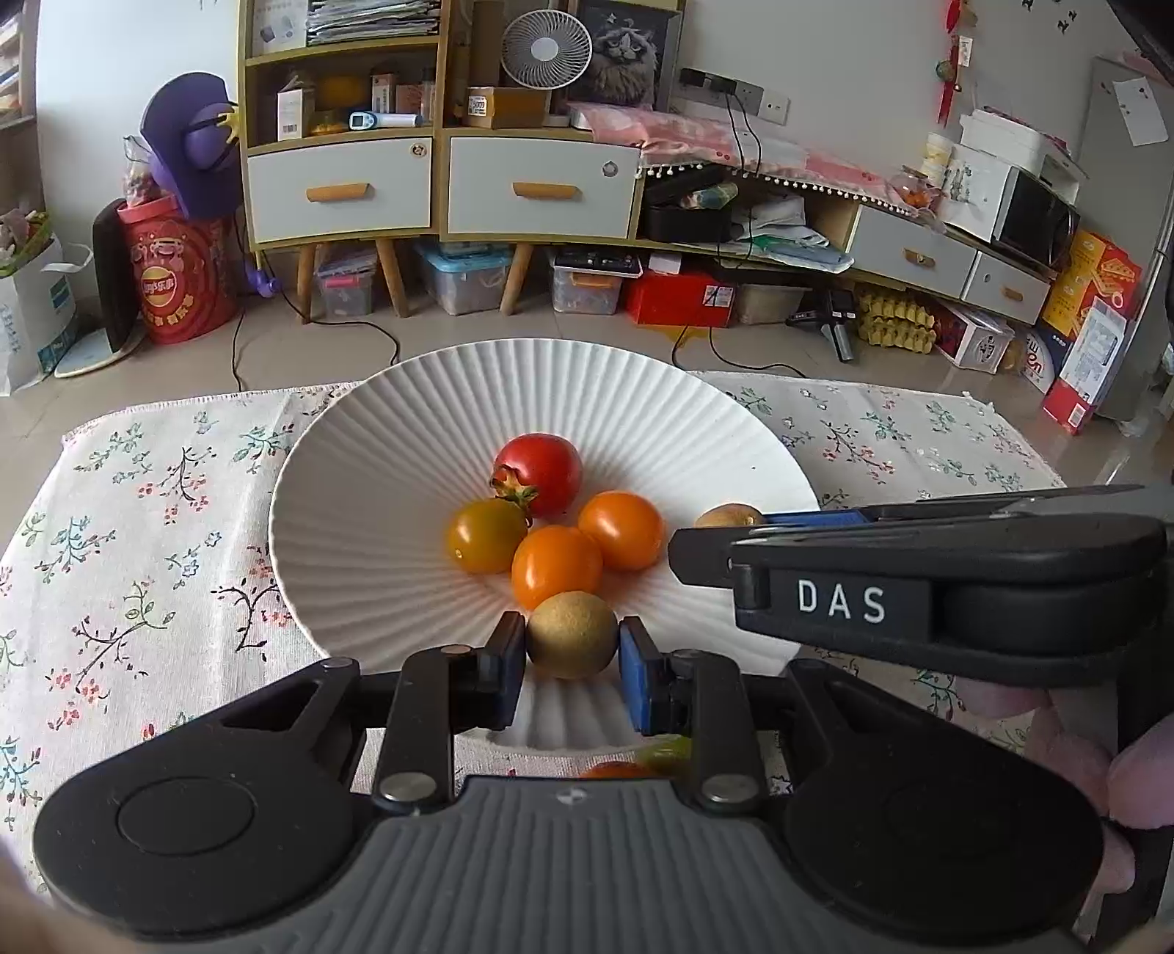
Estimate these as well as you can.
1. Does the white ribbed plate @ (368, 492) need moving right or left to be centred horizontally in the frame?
right
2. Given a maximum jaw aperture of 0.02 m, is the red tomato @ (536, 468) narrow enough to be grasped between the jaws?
no
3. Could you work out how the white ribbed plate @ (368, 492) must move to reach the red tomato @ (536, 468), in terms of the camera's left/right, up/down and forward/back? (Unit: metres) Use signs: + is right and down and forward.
[0.066, -0.009, 0.009]
